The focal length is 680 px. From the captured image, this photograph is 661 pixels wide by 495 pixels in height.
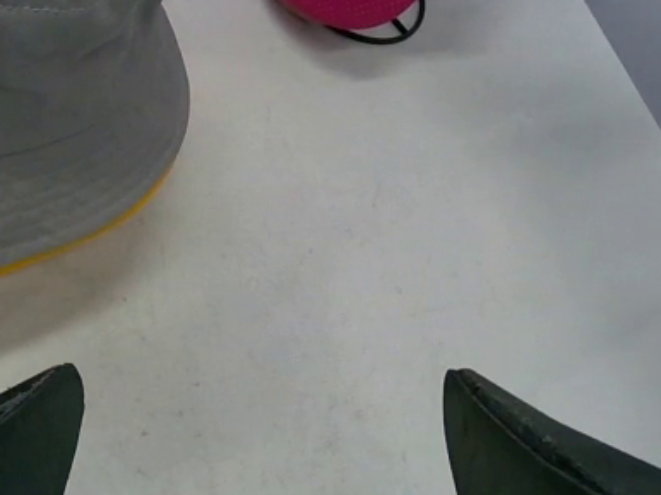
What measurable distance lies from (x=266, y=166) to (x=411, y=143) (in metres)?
0.136

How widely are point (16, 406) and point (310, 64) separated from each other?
0.464 meters

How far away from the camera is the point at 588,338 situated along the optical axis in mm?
549

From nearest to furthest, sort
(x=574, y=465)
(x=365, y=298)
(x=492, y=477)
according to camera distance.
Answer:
(x=574, y=465) → (x=492, y=477) → (x=365, y=298)

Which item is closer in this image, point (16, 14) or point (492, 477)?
point (492, 477)

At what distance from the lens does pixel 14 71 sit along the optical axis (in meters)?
0.217

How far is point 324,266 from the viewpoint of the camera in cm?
46.4

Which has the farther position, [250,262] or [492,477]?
[250,262]

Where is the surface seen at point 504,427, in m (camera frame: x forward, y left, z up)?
(0.108, -0.028, -0.029)

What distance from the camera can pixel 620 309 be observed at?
582 millimetres

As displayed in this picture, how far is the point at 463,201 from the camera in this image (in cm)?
55.1

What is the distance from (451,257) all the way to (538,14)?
33.5 cm

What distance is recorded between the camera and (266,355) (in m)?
0.415

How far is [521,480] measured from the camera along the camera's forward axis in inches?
3.97

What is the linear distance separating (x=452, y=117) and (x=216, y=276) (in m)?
0.274

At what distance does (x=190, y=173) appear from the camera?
447 millimetres

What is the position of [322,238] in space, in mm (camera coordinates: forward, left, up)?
(472, 6, 5)

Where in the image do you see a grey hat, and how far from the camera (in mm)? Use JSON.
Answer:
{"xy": [0, 107], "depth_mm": 228}
